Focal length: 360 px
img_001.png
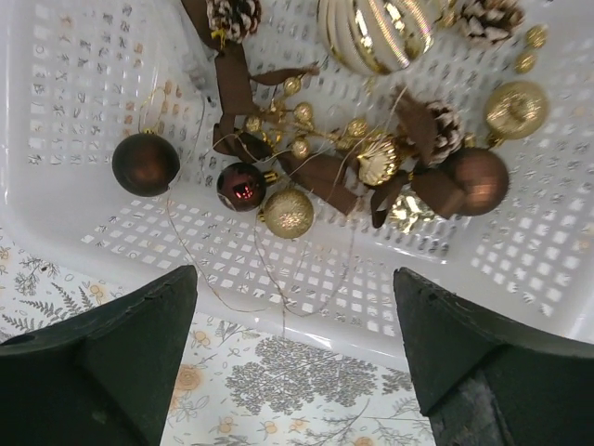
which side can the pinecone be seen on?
Right.

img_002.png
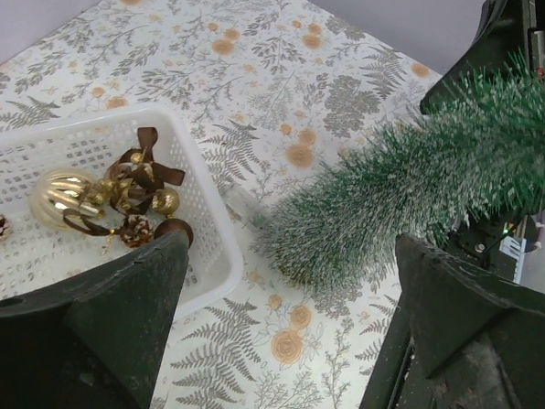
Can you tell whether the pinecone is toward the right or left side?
Left.

